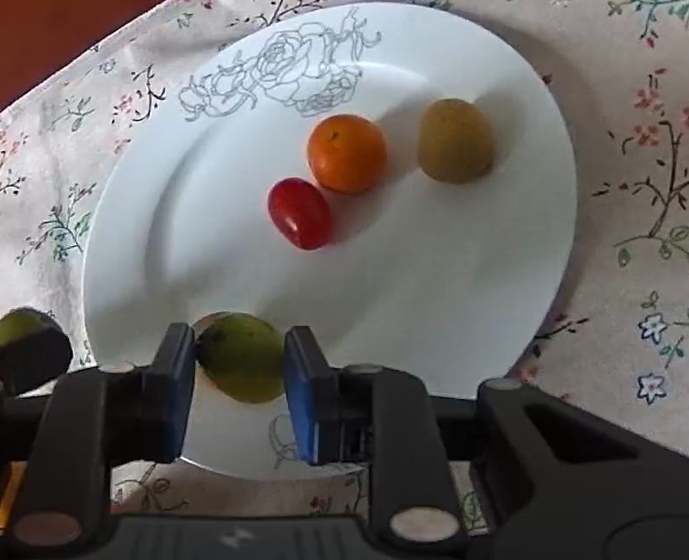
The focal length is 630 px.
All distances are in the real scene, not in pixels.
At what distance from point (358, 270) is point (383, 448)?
0.151m

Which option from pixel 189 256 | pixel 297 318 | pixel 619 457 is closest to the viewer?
pixel 619 457

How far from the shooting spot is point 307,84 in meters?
0.273

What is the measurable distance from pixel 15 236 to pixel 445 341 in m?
0.242

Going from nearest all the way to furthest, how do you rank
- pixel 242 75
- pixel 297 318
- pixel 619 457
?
1. pixel 619 457
2. pixel 297 318
3. pixel 242 75

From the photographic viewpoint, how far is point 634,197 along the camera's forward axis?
0.668ft

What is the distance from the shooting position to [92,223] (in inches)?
10.74

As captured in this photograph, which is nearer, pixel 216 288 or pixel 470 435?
pixel 470 435

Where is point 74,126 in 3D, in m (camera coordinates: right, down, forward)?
(-0.148, -0.083, 0.323)

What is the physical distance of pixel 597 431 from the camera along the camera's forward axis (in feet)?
0.264

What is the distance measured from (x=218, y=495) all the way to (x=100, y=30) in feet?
0.882

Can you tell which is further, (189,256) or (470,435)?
(189,256)

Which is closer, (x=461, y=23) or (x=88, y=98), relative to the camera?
(x=461, y=23)

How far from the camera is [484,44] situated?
0.236 metres

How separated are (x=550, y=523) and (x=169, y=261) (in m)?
0.223

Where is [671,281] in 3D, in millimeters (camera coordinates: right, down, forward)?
(103, 4, 184)

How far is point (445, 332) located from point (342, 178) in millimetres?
67

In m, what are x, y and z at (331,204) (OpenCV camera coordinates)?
(-0.005, -0.029, 0.243)

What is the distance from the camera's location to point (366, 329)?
0.715 feet

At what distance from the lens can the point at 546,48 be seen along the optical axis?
235mm

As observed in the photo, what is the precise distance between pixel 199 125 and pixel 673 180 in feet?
0.665

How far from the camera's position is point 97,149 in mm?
316

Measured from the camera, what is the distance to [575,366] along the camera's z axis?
0.187m
